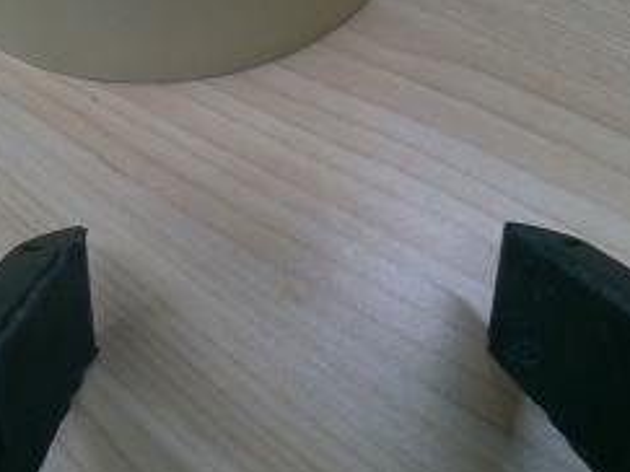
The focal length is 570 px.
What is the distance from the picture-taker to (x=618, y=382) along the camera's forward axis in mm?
72

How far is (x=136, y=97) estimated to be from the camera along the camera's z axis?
0.129 meters

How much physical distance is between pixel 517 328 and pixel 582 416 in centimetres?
1.6

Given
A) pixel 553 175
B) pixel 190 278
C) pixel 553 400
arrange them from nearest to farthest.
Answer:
pixel 553 400 < pixel 190 278 < pixel 553 175

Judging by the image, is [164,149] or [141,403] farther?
[164,149]

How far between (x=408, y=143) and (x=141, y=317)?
7.0 centimetres

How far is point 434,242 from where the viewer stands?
4.68 inches

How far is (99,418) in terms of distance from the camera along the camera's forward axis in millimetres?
95

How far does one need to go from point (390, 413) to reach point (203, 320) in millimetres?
37

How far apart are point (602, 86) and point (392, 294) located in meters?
0.079

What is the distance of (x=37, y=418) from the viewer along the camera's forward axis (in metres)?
0.064

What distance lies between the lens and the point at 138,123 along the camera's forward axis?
12.5 centimetres

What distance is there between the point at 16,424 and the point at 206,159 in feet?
0.246

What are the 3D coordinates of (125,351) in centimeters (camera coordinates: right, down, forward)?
(-3.5, 2.1, 10.1)

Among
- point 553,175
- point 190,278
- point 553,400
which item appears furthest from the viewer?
point 553,175

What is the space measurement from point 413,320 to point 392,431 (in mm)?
21

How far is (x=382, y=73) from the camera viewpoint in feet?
0.457

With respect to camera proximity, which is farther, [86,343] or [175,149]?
[175,149]

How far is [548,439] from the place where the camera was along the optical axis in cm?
10.3

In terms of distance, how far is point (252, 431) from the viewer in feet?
0.320

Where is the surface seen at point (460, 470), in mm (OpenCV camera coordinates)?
(24, 39, 99)

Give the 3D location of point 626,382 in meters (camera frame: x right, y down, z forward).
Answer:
(0.035, 0.017, 0.070)
